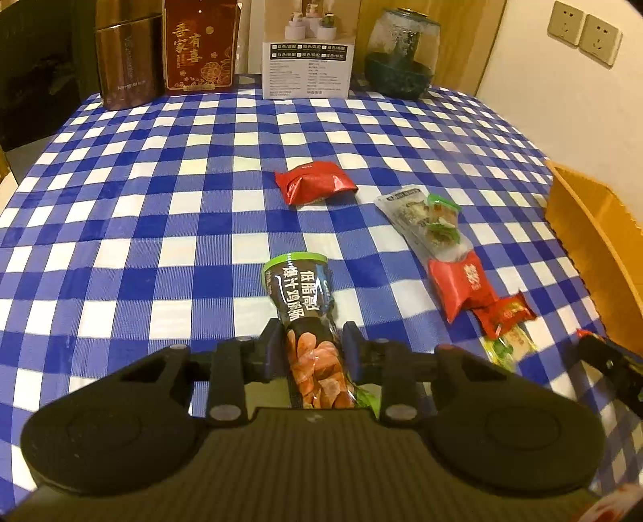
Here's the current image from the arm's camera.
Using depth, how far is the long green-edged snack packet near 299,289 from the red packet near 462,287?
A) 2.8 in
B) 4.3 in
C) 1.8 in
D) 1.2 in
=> B) 4.3 in
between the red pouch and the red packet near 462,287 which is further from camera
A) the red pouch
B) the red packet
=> A) the red pouch
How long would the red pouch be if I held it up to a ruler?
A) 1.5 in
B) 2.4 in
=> B) 2.4 in
